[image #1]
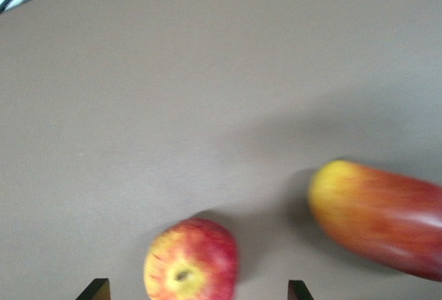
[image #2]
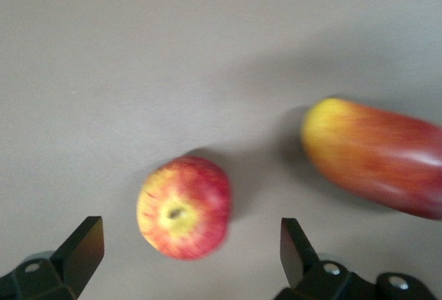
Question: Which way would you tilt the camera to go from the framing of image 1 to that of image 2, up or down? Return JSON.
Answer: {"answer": "down"}

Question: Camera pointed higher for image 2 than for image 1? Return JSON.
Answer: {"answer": "no"}

